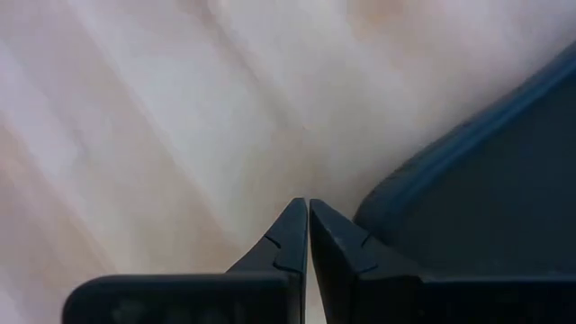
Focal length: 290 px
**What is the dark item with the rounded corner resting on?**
The dark item is on a pale, streaky surface that looks like wood.

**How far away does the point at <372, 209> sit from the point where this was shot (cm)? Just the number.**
11.0

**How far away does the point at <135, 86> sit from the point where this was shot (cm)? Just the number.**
11.2

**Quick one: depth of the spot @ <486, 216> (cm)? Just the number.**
11.7

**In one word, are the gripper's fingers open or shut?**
Shut

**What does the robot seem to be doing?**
Possibly approaching a dark item

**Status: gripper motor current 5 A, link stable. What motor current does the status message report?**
The reported gripper motor current is 5 A.

